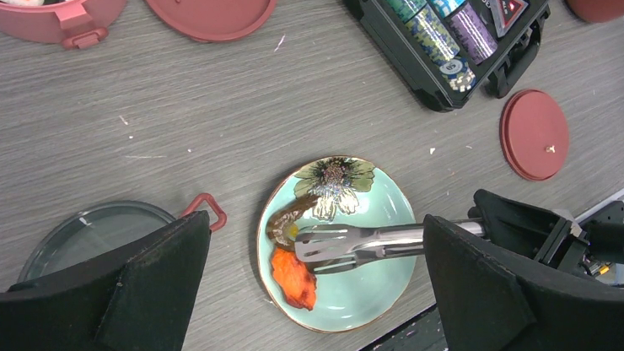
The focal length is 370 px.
### Suppose you stand behind the camera facing the same way. Which shoulder, right or left, is the top lid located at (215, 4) closer to?
Left.

### To get closer to the top lid, which way should the gripper slide sideways in the camera's view, left or right?
Left.

